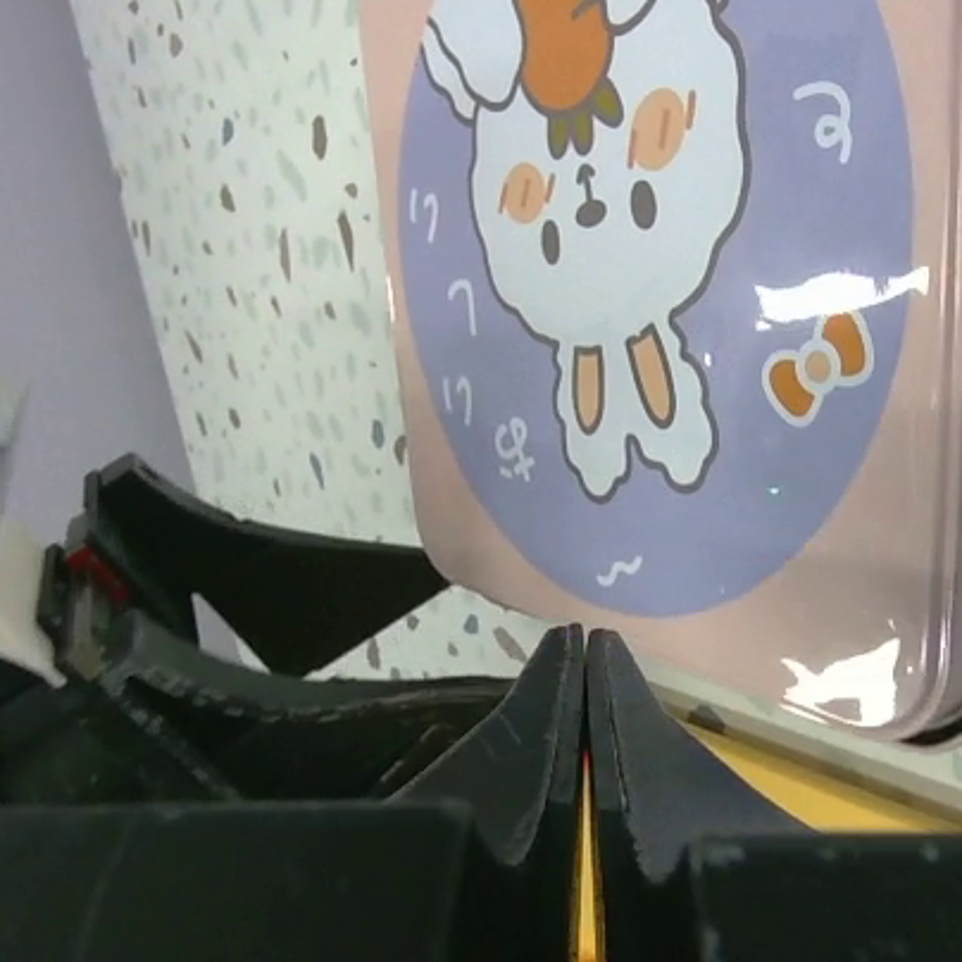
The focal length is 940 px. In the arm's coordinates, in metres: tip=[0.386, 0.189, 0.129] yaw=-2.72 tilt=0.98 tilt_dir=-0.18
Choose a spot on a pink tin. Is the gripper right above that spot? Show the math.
Pink tin: pixel (763, 232)
Going straight down, the gripper lands at: (792, 570)
Gap right in the picture ≈ -0.014 m
Gap up in the picture ≈ 0.061 m
Picture right, in the arm's axes = (cos(yaw), sin(yaw)) = (cos(-2.72), sin(-2.72)) = (-0.912, -0.409)
Picture up, in the arm's axes = (-sin(yaw), cos(yaw)) = (0.409, -0.912)
Move = gap right × picture right + gap up × picture up = -0.014 × (-0.912, -0.409) + 0.061 × (0.409, -0.912) = (0.038, -0.050) m
Target = tip + move = (0.386, 0.189) + (0.038, -0.050) = (0.424, 0.139) m
Distance to move = √(0.038² + (-0.050)²) = 0.063 m
Lined up (within 0.02 m)? 0.063 ≥ 0.02, so no
